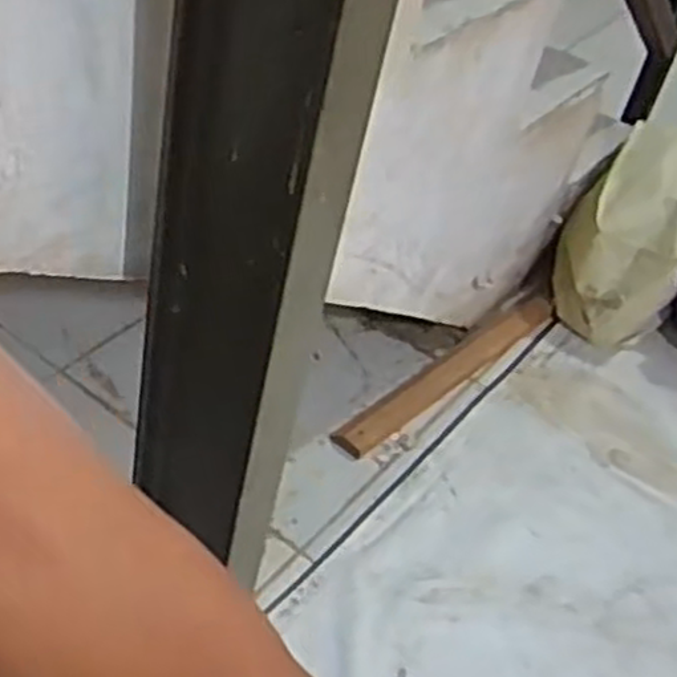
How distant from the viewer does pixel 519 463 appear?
1.222m

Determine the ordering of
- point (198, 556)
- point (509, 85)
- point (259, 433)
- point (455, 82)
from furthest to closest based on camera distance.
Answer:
1. point (509, 85)
2. point (455, 82)
3. point (259, 433)
4. point (198, 556)

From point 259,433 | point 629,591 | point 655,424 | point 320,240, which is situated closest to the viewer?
point 320,240

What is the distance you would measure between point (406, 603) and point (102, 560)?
0.851 metres

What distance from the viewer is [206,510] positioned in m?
0.682

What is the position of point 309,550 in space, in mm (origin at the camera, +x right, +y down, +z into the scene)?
(-37, 243, 1116)

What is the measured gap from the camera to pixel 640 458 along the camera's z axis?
1.305 m

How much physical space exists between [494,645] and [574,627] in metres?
0.101

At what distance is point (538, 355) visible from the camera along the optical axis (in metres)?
1.469

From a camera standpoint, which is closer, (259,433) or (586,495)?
(259,433)

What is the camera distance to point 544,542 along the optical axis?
1160mm

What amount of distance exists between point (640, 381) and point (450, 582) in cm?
45.7

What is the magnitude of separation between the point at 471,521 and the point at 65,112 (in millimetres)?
819

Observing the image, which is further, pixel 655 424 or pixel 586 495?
pixel 655 424

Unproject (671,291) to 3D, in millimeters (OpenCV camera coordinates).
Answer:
(467, -70, 1445)

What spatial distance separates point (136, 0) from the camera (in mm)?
470

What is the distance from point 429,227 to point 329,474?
34.7 cm

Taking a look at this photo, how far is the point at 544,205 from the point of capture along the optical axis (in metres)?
1.382

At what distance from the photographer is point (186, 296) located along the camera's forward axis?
58.5 cm

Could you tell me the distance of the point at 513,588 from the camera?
43.69 inches

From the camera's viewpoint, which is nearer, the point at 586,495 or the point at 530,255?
the point at 586,495

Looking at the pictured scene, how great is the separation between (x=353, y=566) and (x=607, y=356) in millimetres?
542

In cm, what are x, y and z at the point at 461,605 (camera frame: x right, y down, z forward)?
(12.9, 29.2, 108.6)
